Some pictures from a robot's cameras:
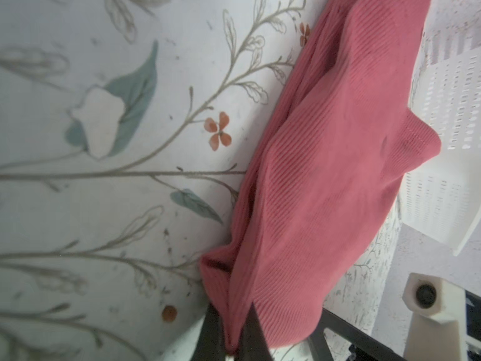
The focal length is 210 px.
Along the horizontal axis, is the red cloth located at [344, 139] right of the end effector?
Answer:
Yep.
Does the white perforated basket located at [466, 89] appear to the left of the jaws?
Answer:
Nope.
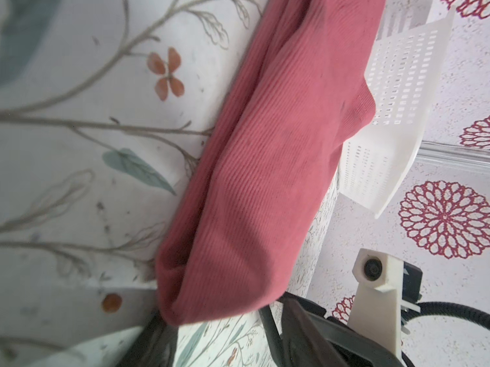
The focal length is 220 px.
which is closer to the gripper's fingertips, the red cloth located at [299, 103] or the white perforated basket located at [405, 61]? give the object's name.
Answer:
The red cloth.
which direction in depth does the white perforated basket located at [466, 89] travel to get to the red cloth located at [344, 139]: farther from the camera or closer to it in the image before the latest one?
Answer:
Closer.
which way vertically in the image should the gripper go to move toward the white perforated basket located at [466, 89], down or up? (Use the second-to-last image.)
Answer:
Up.
